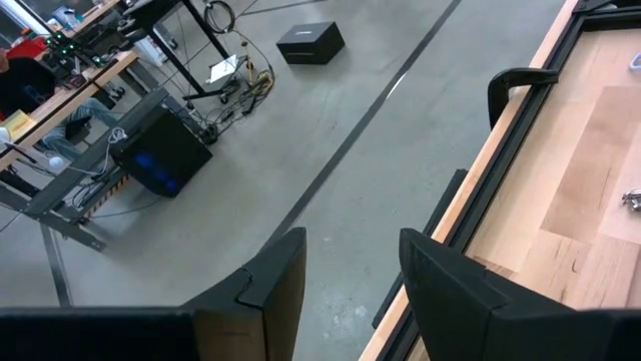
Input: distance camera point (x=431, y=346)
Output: 0.082 meters
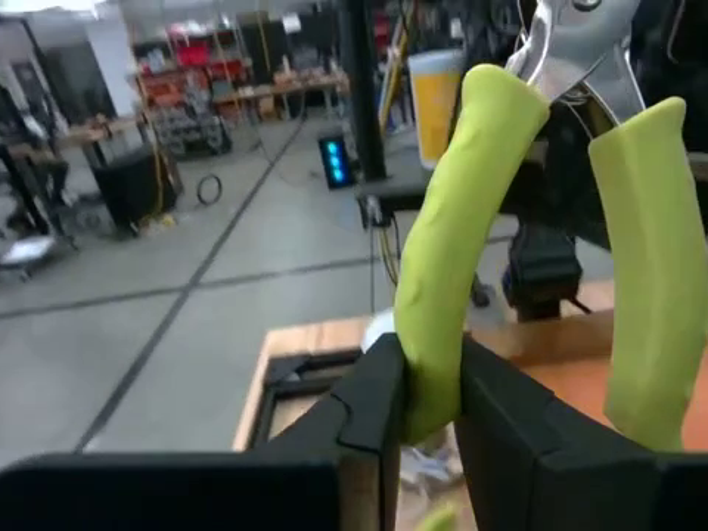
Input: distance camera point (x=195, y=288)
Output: 2.966 meters
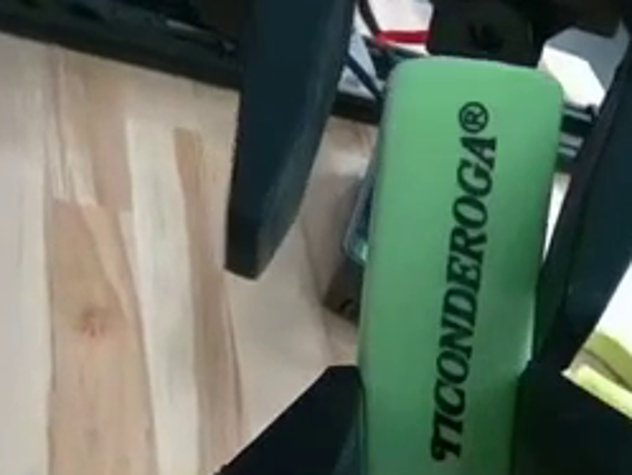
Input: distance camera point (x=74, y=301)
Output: 0.371 meters
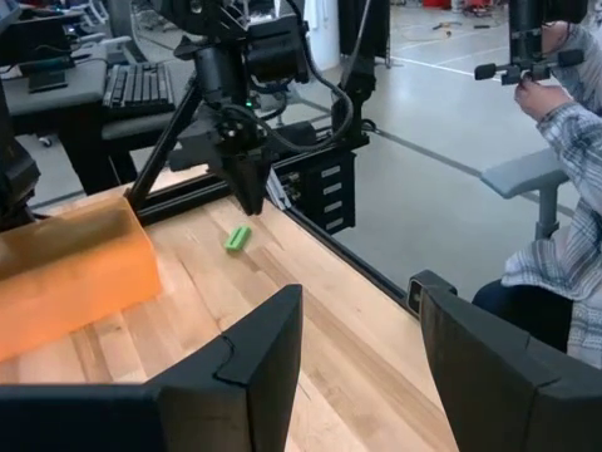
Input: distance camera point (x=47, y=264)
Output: 0.601 meters
